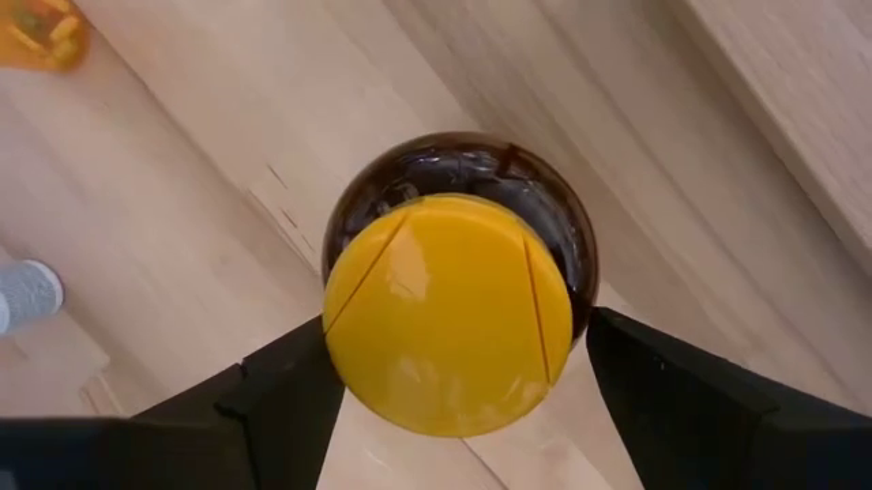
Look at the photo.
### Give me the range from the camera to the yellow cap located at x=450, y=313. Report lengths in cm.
7.8 cm

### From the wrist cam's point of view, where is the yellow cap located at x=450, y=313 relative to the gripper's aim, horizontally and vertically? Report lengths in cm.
0.8 cm to the left / 1.7 cm up

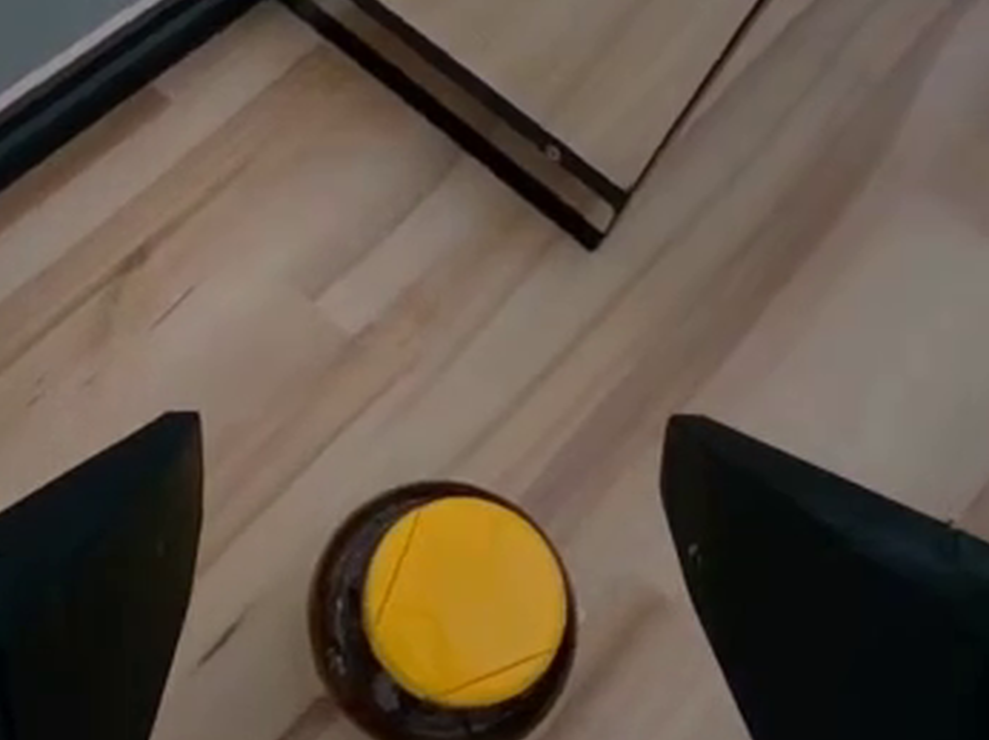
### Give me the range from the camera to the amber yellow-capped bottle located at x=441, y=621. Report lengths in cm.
21.0 cm

